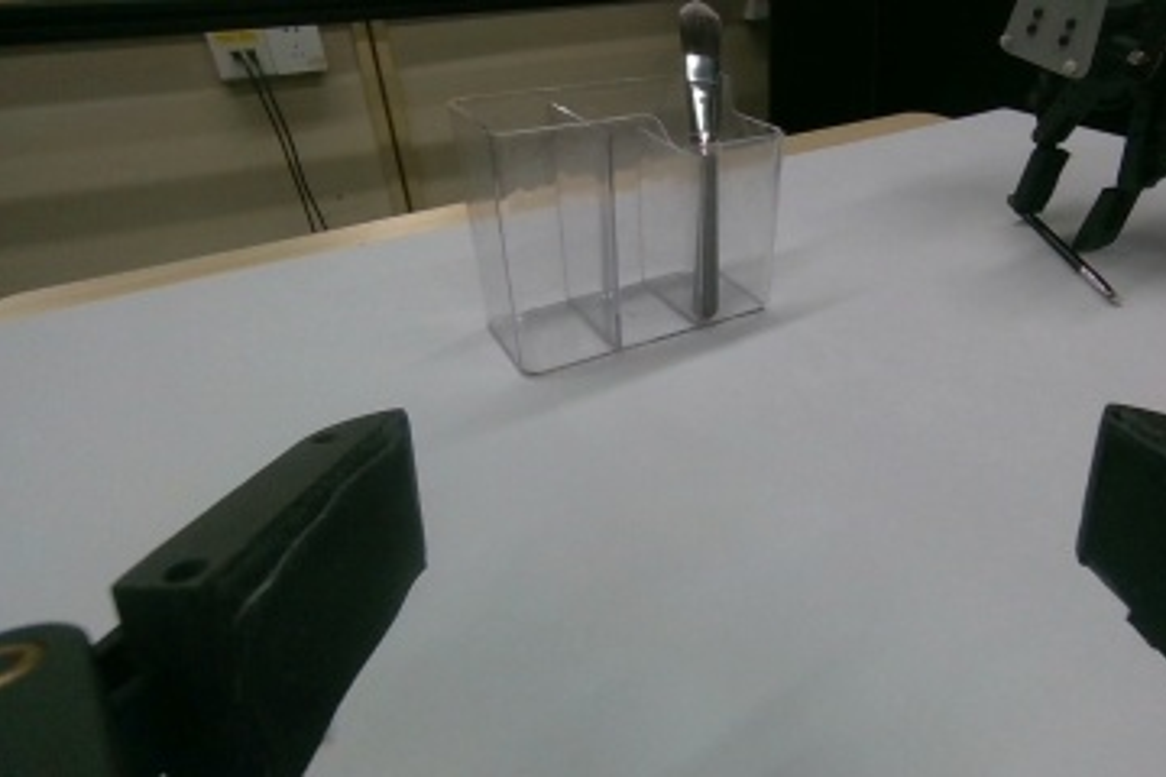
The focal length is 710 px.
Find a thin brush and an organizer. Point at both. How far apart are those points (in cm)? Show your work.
Thin brush: pixel (701, 72), depth ≈ 31.7 cm
Organizer: pixel (581, 163), depth ≈ 25.6 cm
Offset in the image plane ≈ 7.6 cm
Depth offset = 31.7 − 25.6 = 6.1 cm
Total distance = √(offset in the image plane² + depth offset²) = √(7.6² + 6.1²) = 9.7 cm
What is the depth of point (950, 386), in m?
0.292
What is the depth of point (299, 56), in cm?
122.2
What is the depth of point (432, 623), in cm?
19.6
